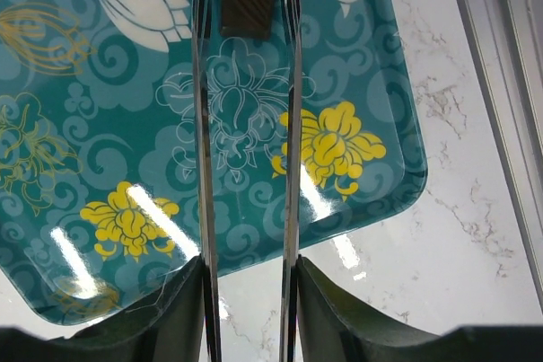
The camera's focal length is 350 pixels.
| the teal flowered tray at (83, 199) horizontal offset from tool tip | 10.4 cm left |
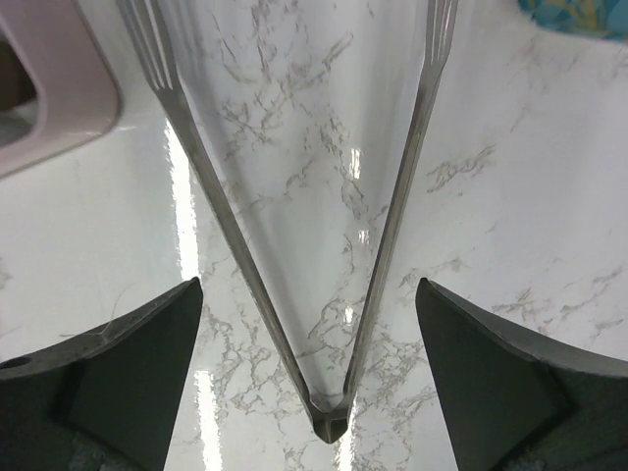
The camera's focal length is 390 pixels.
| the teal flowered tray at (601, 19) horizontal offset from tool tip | 13.6 cm right |
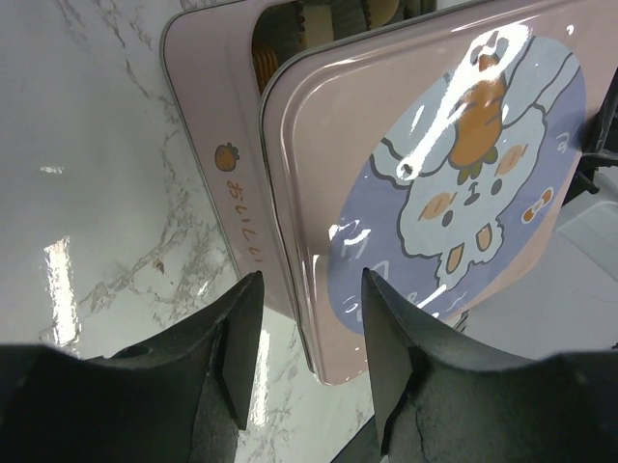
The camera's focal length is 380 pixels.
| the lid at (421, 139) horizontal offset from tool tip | 4.2 cm right |
